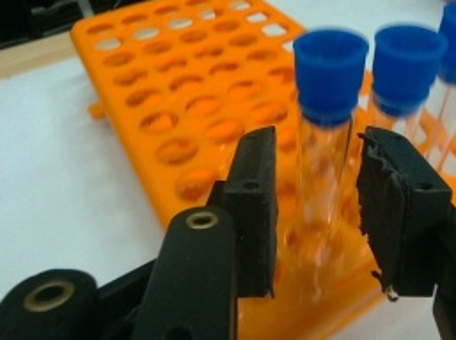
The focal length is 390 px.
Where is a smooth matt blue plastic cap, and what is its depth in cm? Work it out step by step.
Pixel: (329, 48)
Edges: (318, 125), (333, 30)
Size in the image = √((333 - 318)² + (125 - 30)²) = 96 px
Real size ≈ 1.8 cm
Depth = focal length · real size / size in the image = 390 · 1.8 / 96 = 7.3 cm
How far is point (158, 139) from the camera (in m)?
0.170
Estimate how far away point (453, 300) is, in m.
0.071
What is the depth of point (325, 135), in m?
0.079
